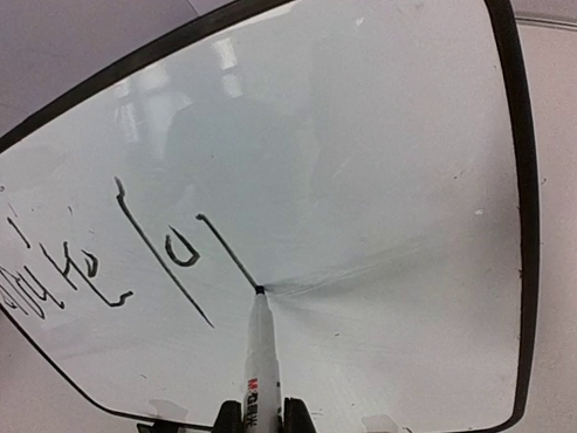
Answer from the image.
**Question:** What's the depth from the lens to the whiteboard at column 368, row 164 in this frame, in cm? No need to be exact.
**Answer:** Maybe 10 cm.

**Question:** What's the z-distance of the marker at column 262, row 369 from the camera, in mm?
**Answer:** That's 108 mm.

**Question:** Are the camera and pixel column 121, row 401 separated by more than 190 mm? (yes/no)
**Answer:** Yes.

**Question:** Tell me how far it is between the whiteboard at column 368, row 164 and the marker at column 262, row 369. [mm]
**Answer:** About 63 mm, straight-line.

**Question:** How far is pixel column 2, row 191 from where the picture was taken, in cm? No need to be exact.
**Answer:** I'd estimate 15 cm.

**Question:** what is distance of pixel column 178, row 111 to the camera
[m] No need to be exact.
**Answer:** Estimated at 0.11 m.

